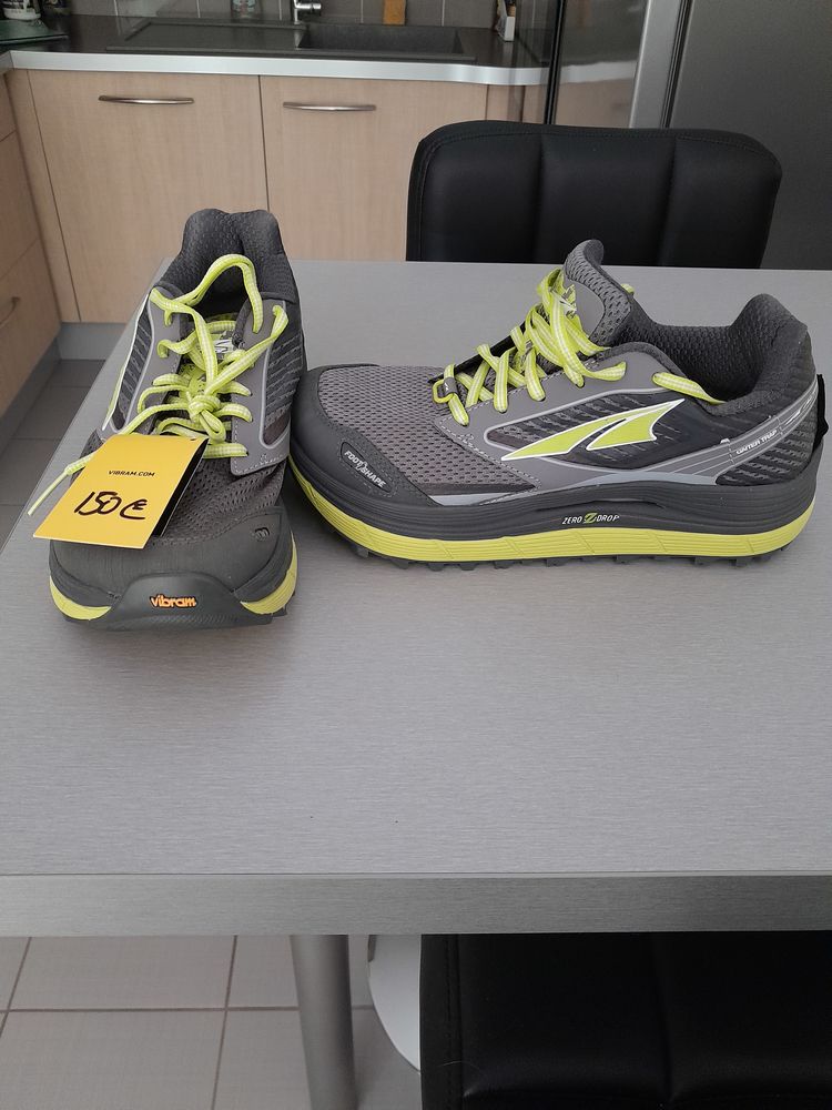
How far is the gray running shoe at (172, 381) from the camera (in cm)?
47.2
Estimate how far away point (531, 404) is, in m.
0.396
